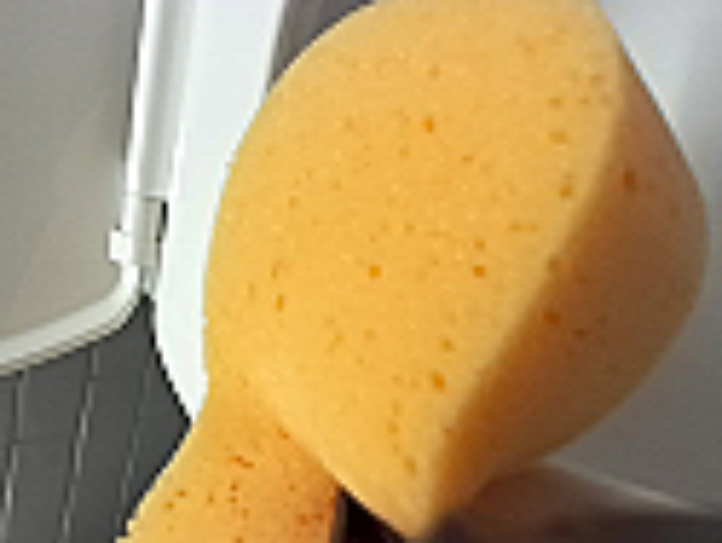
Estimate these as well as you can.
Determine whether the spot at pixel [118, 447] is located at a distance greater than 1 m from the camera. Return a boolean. false
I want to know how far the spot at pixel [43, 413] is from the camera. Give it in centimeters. 59.4
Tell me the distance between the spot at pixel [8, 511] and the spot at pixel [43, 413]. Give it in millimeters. 147
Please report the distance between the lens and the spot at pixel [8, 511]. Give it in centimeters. 60.3
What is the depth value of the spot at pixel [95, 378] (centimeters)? 63.0
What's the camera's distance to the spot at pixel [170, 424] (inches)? 29.4
